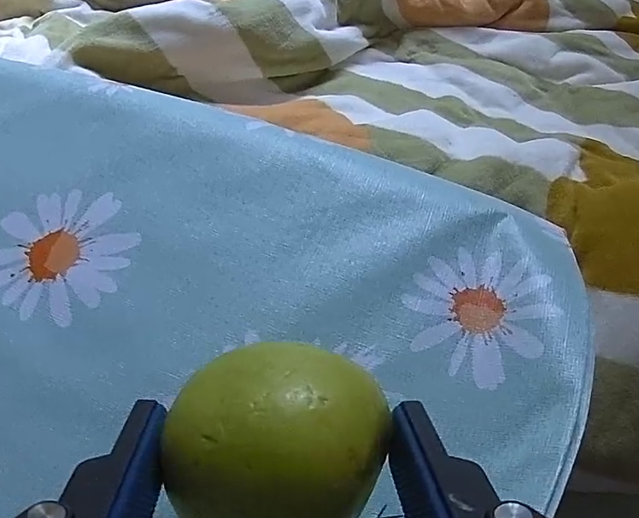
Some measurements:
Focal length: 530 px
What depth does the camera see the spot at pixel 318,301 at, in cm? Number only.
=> 17.3
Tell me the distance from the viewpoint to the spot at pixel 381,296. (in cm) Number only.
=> 17.6
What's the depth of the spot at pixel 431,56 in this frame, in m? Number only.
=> 0.593
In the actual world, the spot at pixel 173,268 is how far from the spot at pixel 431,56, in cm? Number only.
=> 52.0
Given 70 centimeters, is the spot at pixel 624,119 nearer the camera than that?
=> Yes.
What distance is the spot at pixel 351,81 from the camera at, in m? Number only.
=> 0.539
